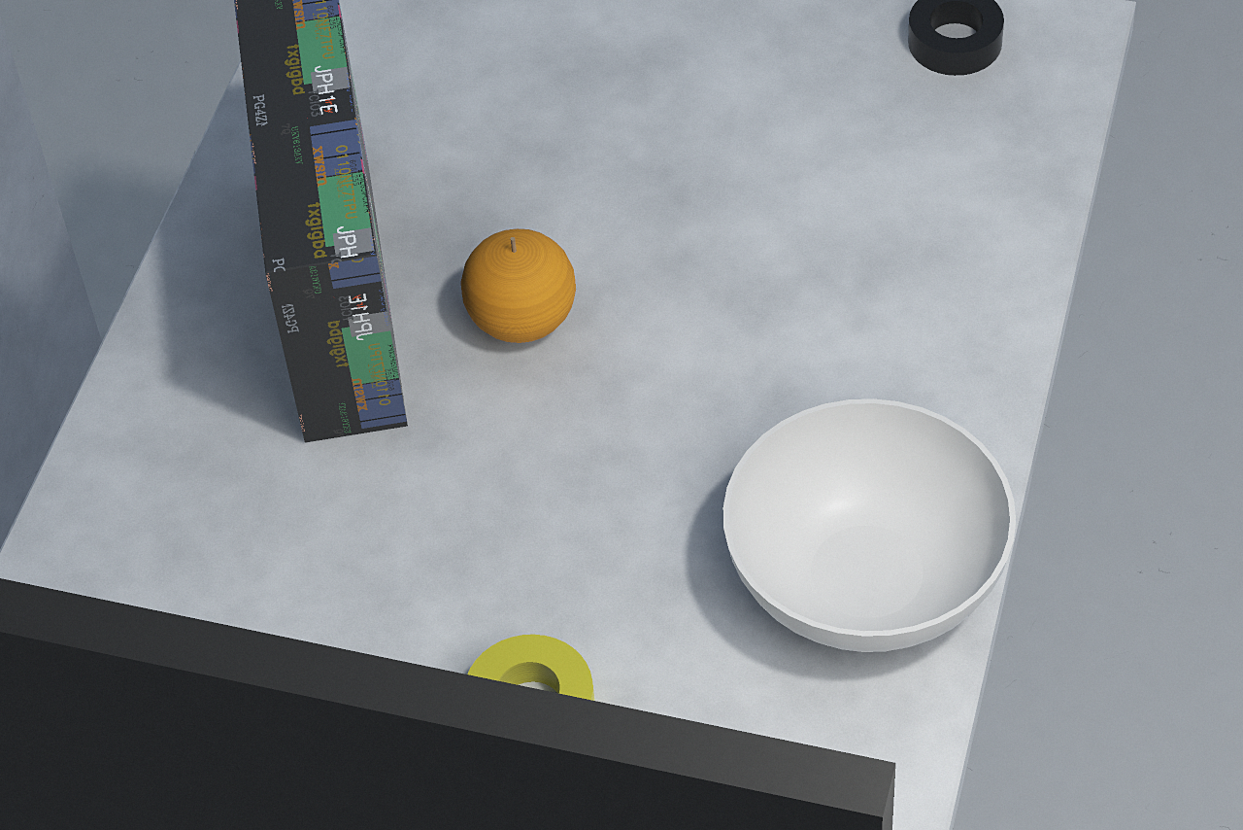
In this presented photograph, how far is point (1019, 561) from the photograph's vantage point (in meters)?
2.301

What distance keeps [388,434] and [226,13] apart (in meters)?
1.304

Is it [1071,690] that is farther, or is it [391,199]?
[1071,690]

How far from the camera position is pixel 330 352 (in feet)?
4.854

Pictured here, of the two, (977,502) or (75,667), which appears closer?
(75,667)

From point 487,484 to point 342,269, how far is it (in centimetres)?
15.6

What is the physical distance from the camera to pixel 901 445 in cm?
147.6

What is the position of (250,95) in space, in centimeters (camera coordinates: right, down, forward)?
(-20.0, -17.2, 150.0)

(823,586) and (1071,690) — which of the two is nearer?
(823,586)

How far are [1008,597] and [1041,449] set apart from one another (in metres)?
0.155

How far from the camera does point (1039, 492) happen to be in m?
2.343

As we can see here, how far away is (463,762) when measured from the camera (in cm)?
90.7

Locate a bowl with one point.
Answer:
[869,524]

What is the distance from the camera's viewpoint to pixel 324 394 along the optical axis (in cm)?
150.6

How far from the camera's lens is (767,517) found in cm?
146.5

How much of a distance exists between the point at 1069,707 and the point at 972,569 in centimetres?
80.5

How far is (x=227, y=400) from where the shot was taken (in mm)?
1558

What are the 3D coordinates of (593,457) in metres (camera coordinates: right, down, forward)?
(-0.015, 0.023, 1.521)
